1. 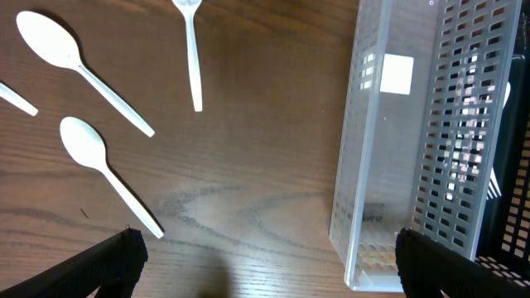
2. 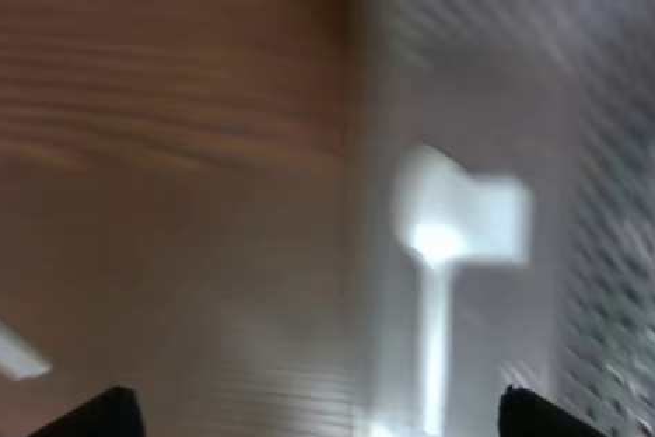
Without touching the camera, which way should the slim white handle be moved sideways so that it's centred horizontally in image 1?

Right.

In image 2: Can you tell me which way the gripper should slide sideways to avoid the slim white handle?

Left.

